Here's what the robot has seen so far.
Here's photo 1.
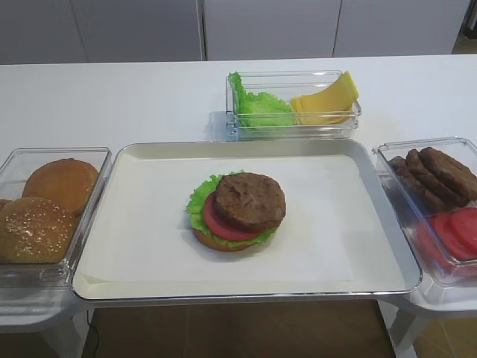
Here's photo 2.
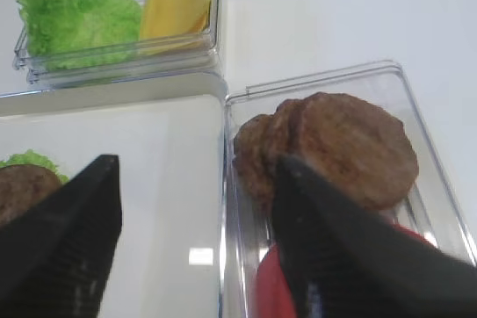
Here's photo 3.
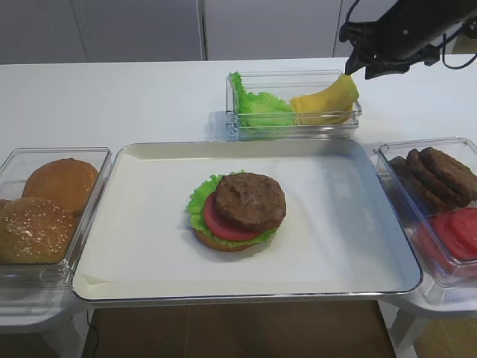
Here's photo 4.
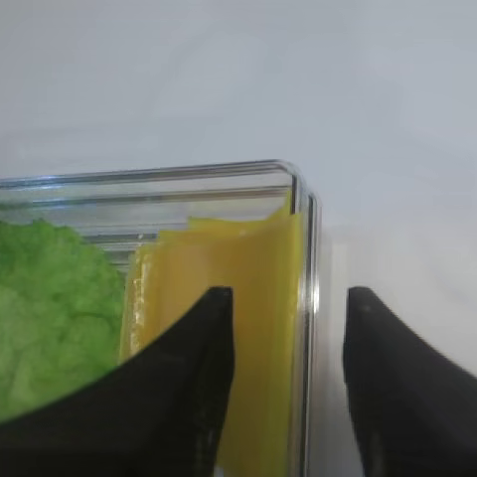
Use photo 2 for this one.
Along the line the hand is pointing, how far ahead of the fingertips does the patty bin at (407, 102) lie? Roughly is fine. About 7 inches.
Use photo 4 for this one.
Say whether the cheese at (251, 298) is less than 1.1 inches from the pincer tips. no
